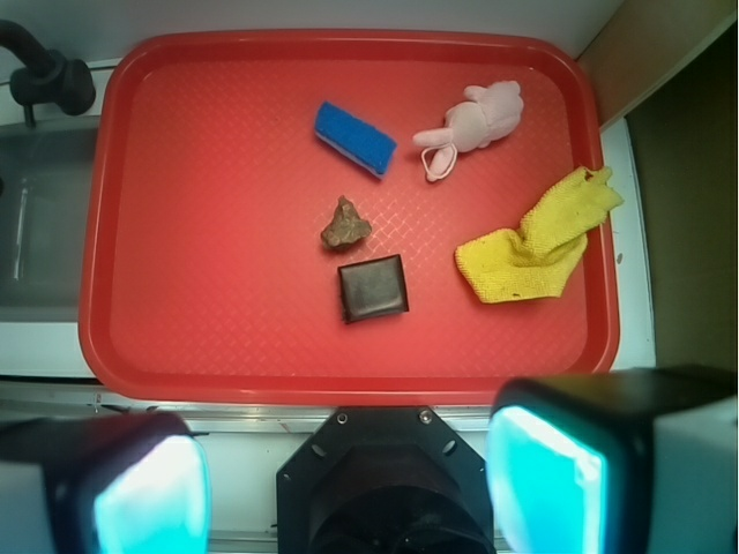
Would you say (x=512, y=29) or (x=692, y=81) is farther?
(x=512, y=29)

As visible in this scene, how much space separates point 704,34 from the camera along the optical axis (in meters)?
0.191

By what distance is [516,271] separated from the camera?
28.0cm

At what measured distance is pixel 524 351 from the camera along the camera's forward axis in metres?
0.301

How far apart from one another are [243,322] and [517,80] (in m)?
0.314

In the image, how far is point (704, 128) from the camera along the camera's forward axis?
0.250 metres

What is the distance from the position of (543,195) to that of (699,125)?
124 mm

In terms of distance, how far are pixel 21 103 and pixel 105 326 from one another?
20.3 cm

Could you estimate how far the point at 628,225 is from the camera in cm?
32.2

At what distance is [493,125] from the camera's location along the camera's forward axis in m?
0.295

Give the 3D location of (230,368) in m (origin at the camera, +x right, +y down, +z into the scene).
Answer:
(-0.093, 0.067, 0.293)

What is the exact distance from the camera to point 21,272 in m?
0.298

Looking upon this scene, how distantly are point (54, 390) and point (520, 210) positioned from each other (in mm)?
407

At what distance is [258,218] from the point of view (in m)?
0.306

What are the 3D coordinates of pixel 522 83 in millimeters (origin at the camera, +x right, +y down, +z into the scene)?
(151, -176, 325)

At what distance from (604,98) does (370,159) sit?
20.4 centimetres

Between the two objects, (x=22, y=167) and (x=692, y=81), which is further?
(x=22, y=167)

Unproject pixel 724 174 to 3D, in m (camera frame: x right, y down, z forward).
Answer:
(0.261, -0.075, 0.236)

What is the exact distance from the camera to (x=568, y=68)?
31.4cm

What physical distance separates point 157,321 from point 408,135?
252mm

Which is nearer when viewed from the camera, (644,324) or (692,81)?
(692,81)
